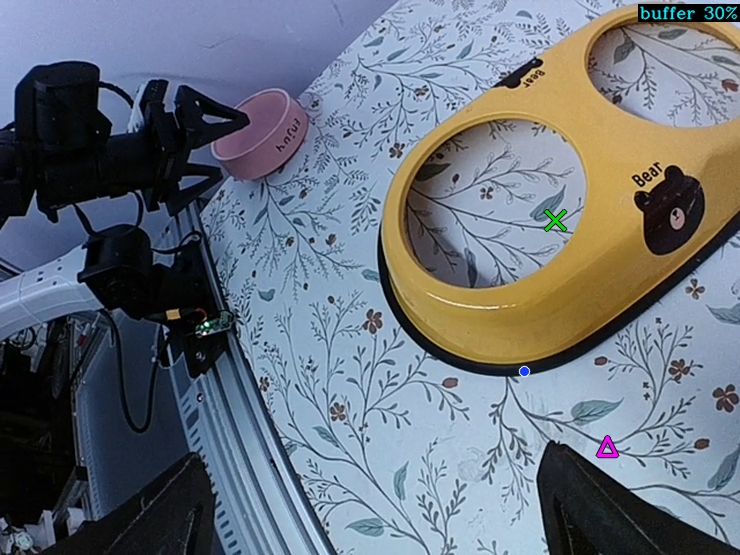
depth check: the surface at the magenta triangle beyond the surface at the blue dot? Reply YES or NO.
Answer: NO.
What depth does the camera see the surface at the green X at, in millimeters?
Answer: 251 mm.
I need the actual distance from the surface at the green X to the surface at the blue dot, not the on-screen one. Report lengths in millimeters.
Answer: 106 mm.
